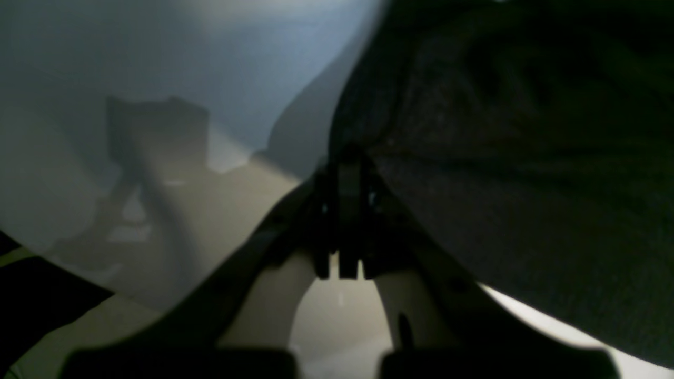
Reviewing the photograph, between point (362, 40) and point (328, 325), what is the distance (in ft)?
0.522

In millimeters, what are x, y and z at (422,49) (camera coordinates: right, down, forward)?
(35, -64, 127)

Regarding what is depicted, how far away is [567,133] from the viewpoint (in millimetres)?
139

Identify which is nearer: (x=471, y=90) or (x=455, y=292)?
(x=455, y=292)

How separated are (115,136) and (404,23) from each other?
162 millimetres

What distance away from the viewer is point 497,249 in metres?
0.153

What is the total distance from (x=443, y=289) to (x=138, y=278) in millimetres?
187

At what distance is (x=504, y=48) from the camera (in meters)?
0.128

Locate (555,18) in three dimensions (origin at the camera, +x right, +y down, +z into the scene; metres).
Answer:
(0.096, -0.079, 0.127)

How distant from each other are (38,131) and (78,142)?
25 millimetres

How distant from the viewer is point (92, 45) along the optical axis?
0.146 meters

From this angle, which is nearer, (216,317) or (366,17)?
(216,317)

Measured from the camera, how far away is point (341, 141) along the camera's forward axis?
0.463 feet

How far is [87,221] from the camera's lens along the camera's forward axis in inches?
6.60

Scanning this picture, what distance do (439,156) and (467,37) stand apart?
0.175 feet

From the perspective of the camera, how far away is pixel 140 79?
148mm

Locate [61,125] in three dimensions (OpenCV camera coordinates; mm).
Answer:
(-156, -37, 156)

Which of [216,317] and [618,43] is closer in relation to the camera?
[216,317]

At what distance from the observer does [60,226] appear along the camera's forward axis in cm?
16.9

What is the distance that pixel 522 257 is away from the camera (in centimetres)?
15.3

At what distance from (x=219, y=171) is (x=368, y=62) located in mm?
96
